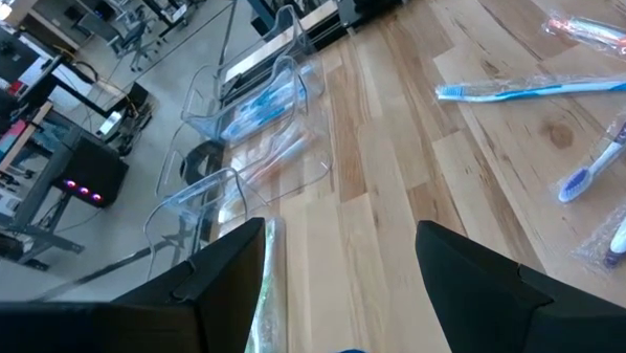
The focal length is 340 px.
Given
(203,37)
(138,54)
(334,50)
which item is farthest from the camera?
(138,54)

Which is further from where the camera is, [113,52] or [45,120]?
[113,52]

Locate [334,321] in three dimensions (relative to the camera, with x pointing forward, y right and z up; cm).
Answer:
(34.6, 2.2, -14.9)

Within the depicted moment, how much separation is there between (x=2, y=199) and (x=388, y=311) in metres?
3.659

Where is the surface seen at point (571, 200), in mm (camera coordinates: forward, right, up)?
(284, 219, -20)

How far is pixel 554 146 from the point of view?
0.317 metres

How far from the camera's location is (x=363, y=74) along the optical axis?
55.3 cm

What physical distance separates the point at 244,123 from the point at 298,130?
161 mm

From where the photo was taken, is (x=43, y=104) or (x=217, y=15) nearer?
(x=43, y=104)

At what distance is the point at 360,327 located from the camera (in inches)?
12.87

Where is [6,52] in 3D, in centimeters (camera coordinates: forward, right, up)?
(333.6, -302.6, 122.0)

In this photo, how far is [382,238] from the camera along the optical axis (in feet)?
1.207

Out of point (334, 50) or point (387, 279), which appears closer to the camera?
point (387, 279)

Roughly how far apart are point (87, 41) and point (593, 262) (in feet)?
21.400

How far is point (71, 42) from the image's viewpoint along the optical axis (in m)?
5.018

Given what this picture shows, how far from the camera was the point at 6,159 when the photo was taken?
282.7 cm

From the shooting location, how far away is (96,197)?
126.75 inches

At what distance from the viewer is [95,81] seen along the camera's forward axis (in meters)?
4.415

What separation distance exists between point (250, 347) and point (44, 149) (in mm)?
3996

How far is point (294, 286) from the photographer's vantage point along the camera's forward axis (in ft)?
1.308

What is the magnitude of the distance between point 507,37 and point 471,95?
0.097 meters

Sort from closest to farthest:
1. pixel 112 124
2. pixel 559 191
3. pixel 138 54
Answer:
pixel 559 191 → pixel 112 124 → pixel 138 54

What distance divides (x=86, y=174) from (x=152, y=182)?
0.707 m
